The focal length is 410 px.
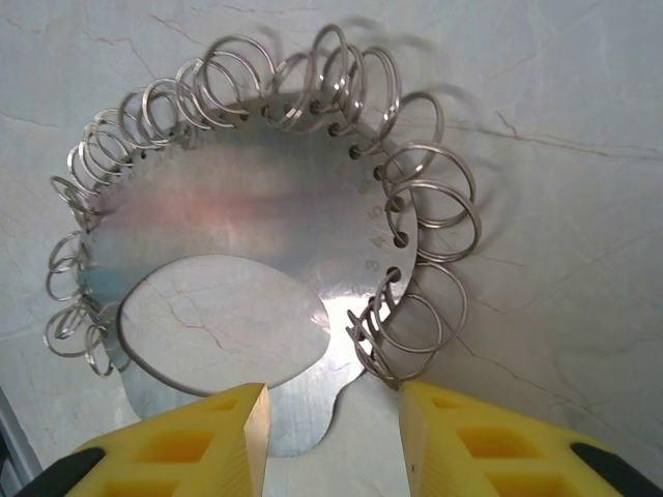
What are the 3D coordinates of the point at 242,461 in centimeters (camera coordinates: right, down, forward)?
(-1.5, 3.7, 7.1)

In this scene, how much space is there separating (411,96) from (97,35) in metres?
0.165

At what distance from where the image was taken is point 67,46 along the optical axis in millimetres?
204

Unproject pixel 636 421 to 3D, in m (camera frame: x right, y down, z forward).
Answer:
(0.061, 0.034, 0.079)

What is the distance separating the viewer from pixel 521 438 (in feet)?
0.219

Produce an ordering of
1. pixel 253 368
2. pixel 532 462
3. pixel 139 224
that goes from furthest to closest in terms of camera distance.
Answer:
pixel 139 224
pixel 253 368
pixel 532 462

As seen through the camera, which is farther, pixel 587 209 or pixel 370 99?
pixel 370 99

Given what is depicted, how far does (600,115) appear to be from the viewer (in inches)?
3.21

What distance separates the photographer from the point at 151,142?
0.531 ft

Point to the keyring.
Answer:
(238, 206)

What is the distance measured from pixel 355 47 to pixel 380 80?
0.013 meters

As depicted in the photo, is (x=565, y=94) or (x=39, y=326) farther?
(x=39, y=326)

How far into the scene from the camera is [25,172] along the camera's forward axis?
23.5cm

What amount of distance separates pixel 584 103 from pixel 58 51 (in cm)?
24.2

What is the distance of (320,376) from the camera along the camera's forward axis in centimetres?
12.1

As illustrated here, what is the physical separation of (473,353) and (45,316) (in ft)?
0.757

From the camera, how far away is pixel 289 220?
12.6 centimetres

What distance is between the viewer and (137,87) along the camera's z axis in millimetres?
171
